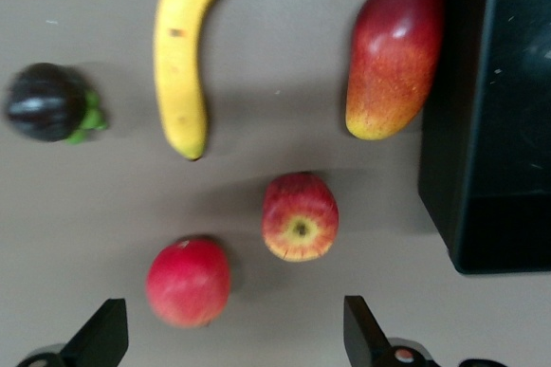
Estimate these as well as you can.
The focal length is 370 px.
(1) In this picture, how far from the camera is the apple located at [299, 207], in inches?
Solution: Around 11.4 inches.
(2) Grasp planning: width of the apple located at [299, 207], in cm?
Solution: Looks like 6.1 centimeters.
